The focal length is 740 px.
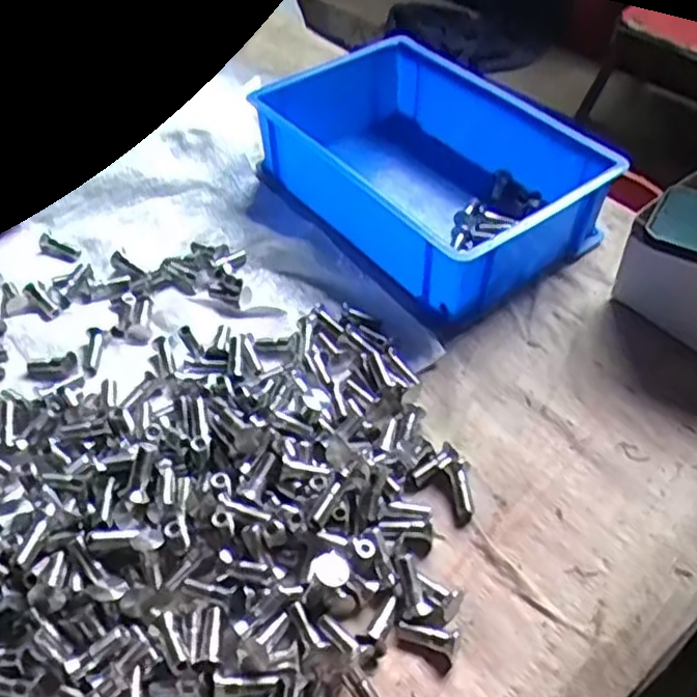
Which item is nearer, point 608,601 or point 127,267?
point 608,601

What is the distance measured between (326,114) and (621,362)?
37.5 cm

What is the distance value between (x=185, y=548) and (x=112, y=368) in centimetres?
17.2

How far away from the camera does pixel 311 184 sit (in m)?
0.68

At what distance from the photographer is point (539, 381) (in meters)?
0.56

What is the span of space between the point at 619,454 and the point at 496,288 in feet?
0.54

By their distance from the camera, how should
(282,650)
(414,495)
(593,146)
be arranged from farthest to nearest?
(593,146) → (414,495) → (282,650)

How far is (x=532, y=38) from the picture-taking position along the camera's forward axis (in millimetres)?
1294

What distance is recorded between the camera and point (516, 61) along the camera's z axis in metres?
1.38

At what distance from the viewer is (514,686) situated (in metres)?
0.41

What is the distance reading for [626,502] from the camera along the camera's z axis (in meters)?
0.49

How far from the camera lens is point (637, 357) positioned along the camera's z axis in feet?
1.92

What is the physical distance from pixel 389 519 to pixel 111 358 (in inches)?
10.03

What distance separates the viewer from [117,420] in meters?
0.50

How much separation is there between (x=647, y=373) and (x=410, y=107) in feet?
1.31

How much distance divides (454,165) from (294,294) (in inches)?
9.85

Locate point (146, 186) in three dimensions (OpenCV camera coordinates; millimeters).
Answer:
(-199, -160, 725)

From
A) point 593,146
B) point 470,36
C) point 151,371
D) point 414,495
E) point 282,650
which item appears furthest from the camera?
point 470,36

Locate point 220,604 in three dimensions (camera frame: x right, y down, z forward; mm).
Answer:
(-75, 150, 431)

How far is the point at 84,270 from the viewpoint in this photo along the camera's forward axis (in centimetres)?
62.2

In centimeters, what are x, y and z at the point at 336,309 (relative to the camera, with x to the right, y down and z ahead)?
(-1.0, -3.2, 59.8)

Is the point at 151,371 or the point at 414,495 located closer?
the point at 414,495

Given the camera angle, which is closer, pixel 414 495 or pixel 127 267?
pixel 414 495
